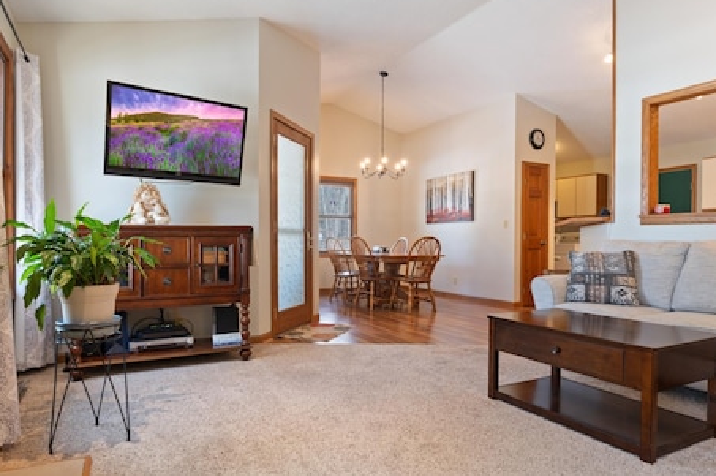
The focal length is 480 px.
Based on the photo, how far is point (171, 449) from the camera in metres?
1.96

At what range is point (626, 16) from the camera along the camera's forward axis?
13.1 feet

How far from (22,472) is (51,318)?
191 cm

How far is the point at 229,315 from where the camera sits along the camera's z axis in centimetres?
351

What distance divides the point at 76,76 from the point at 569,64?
191 inches

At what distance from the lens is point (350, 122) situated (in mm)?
8041

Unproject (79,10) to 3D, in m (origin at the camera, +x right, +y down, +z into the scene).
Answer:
(-2.03, -1.65, 3.57)

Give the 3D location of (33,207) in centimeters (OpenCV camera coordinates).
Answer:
(-219, -20, 323)

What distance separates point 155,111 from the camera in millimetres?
3456

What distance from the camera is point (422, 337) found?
437 centimetres

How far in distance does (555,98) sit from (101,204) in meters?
5.40

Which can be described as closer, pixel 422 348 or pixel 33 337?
pixel 33 337

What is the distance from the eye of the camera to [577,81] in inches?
229

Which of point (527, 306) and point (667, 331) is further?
point (527, 306)

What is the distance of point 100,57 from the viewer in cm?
375

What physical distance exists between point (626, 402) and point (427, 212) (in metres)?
5.63

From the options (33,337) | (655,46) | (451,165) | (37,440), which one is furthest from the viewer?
(451,165)

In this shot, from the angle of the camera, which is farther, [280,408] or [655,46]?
[655,46]

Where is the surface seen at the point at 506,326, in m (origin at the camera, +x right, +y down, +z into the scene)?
(0.78, 0.47, 2.53)

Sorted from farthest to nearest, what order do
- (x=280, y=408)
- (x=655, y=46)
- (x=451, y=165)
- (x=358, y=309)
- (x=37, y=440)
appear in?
(x=451, y=165) → (x=358, y=309) → (x=655, y=46) → (x=280, y=408) → (x=37, y=440)

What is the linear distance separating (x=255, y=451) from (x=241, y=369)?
4.35 feet

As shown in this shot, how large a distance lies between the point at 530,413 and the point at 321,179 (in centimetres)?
581

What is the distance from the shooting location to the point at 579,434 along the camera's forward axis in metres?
2.16
